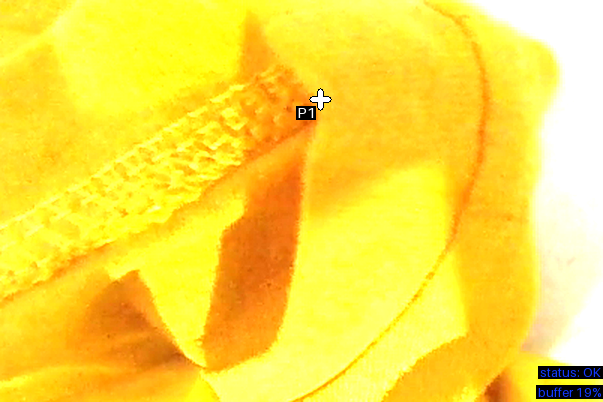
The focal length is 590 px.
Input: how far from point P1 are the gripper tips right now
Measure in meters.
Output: 0.049
